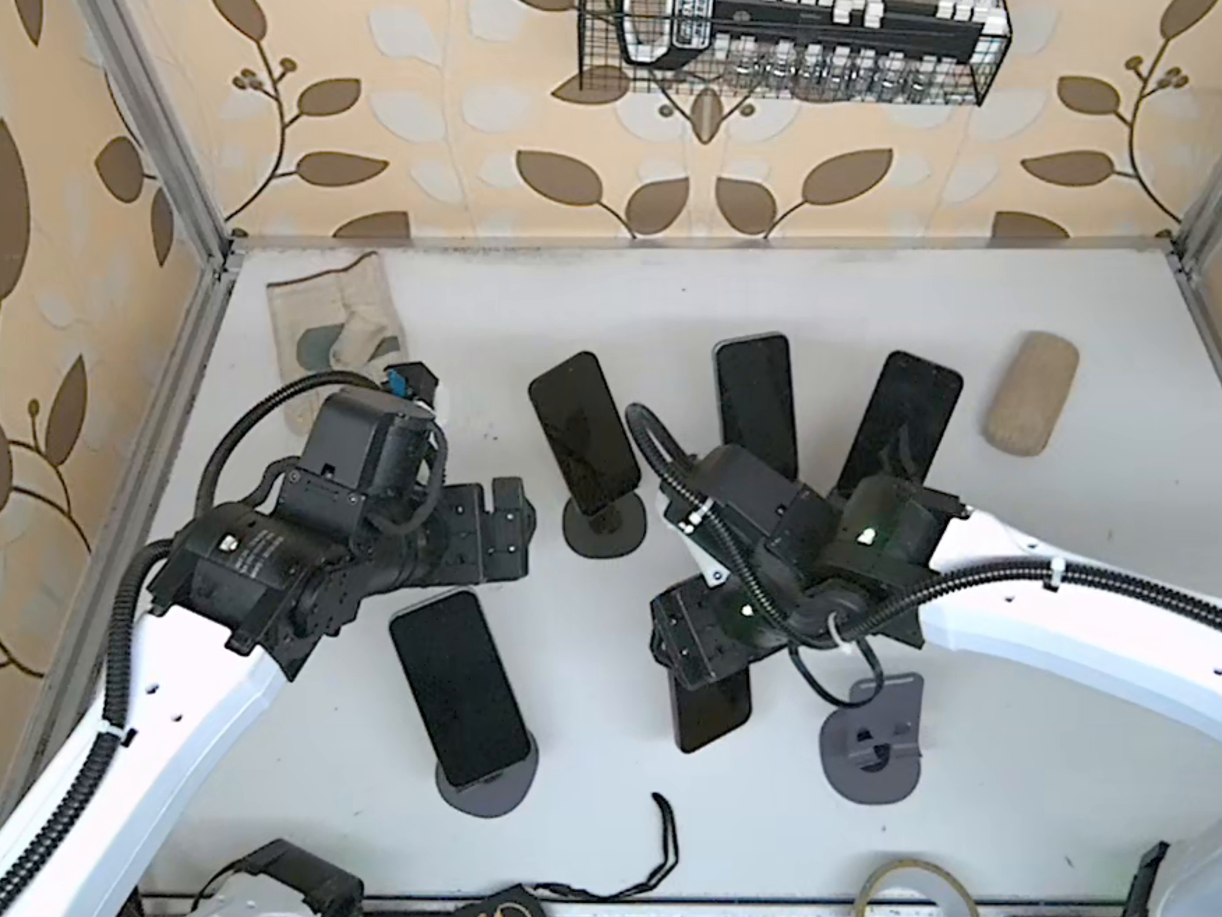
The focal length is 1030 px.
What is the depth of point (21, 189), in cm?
91.5
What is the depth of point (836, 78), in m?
0.89
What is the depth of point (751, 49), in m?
0.89
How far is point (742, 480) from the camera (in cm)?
59.7
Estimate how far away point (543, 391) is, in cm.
89.3
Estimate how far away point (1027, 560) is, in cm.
51.7
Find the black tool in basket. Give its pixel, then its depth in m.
(670, 7), 0.856 m
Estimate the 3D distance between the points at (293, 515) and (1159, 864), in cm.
59.0
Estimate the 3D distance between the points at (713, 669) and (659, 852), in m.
0.23
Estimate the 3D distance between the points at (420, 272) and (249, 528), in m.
0.74
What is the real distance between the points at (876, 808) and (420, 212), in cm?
81.1
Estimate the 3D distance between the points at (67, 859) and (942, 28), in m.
0.78
